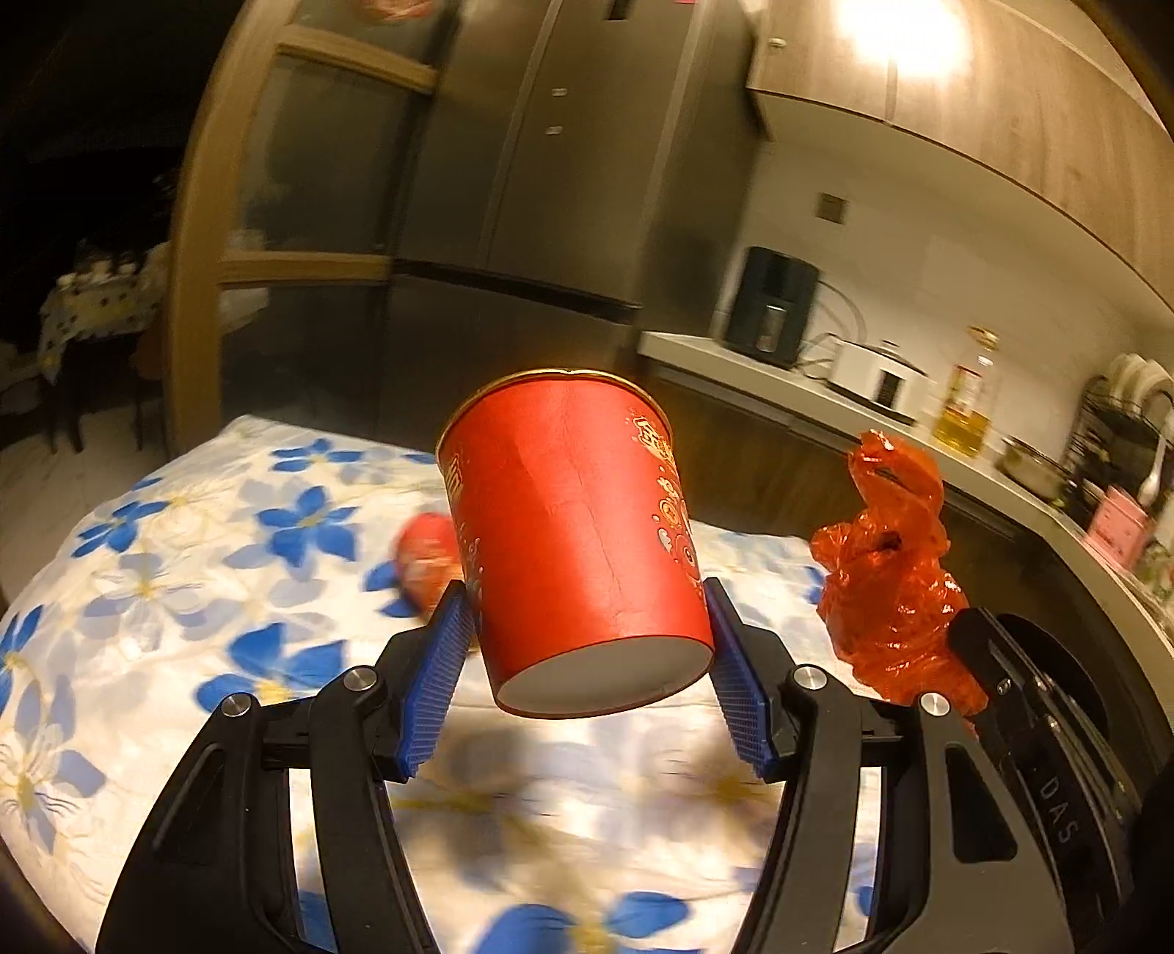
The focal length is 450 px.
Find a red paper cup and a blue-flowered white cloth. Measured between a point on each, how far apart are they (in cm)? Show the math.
Red paper cup: at (556, 465), depth ≈ 10.3 cm
Blue-flowered white cloth: at (242, 571), depth ≈ 24.6 cm
Difference in the image plane ≈ 24.1 cm
Depth difference = 24.6 - 10.3 = 14.3 cm
Distance = √(difference in the image plane² + depth difference²) = √(24.1² + 14.3²) = 28.0 cm
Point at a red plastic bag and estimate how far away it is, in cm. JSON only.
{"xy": [890, 604], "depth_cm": 13.7}
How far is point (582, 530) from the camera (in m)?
0.093
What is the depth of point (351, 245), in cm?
102.4
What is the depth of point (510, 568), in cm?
9.3
